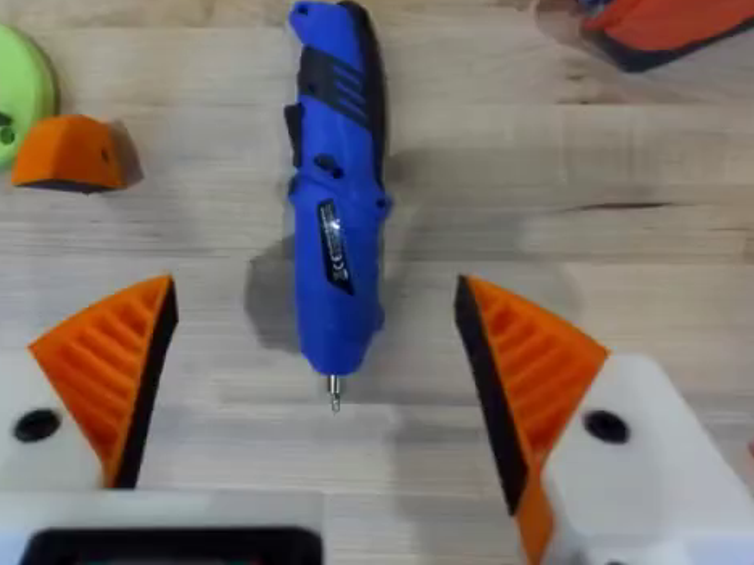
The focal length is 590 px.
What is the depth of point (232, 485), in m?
0.371
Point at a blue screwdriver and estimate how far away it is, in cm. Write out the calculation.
Position in the image: (342, 202)
Opposite edges: (293, 208), (390, 203)
Span in the image = sqrt((390 - 293)^2 + (208 - 203)^2) = 97 px
True span ≈ 5.3 cm
Depth = focal length * true span / span in the image = 590 * 5.3 / 97 = 32.2 cm
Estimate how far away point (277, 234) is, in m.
0.355
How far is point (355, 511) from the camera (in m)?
0.368
